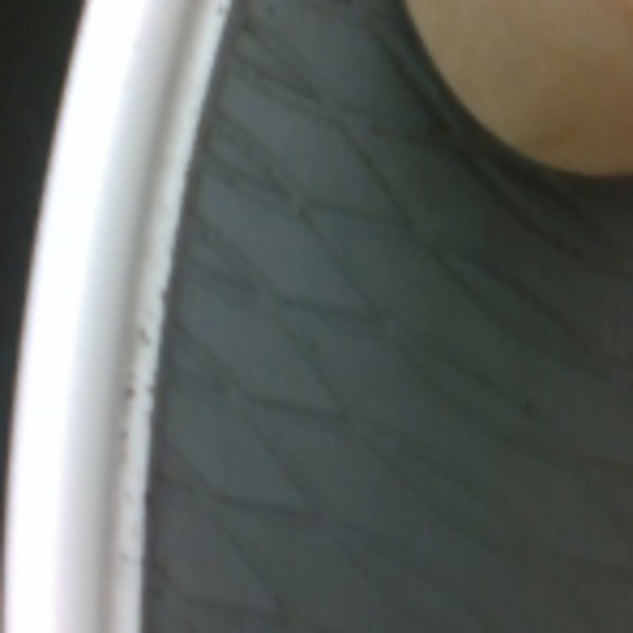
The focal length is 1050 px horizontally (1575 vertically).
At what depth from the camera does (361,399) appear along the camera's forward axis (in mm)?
146

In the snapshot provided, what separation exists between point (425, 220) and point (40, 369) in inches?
2.08

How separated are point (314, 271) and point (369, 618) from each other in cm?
3.3

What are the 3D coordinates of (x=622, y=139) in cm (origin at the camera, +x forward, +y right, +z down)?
(11.0, 3.2, -1.3)

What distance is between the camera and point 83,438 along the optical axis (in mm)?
137

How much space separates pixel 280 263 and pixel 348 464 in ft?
0.069

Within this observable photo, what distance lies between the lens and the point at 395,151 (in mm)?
146

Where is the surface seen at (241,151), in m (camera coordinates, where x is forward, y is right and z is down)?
(0.145, -0.010, -0.015)

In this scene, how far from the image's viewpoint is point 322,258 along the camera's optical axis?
146 millimetres

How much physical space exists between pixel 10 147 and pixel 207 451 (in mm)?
205

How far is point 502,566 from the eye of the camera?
0.146 metres

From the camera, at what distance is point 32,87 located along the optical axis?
32.8 cm

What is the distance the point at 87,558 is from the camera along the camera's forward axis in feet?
0.452

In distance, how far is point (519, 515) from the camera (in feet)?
0.480

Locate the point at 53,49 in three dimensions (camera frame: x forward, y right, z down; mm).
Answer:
(329, -81, -55)

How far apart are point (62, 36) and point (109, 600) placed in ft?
0.696

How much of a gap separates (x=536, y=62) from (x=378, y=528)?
2.30 inches

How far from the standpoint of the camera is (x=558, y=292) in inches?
5.76
